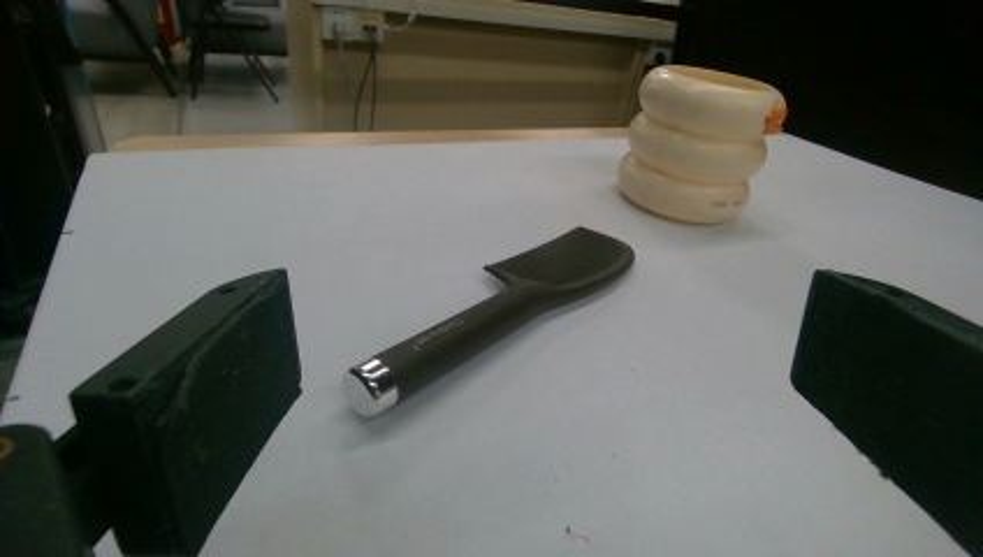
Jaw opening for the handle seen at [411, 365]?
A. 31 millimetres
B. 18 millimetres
B
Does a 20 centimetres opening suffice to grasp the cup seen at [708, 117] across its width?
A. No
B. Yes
B
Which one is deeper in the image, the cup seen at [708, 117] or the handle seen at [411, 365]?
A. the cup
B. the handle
A
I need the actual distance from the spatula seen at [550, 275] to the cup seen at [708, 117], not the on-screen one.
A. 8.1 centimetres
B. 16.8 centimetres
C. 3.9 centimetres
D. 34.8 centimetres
B
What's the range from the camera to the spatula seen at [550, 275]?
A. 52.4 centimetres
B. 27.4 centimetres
B
